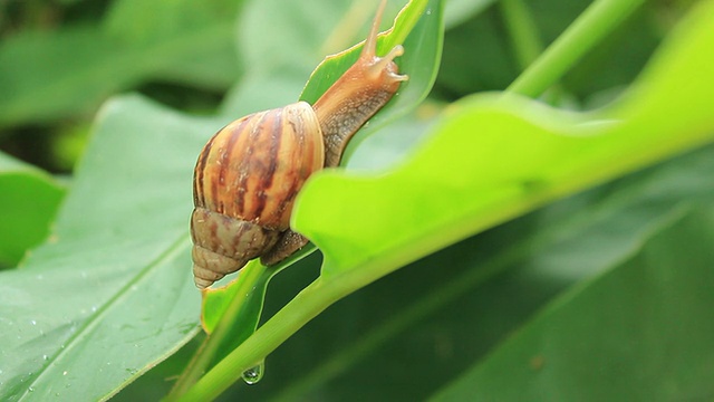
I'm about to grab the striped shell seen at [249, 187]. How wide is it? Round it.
3 centimeters

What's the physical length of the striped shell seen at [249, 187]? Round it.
5 centimeters

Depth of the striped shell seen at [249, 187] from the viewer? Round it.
28 centimeters

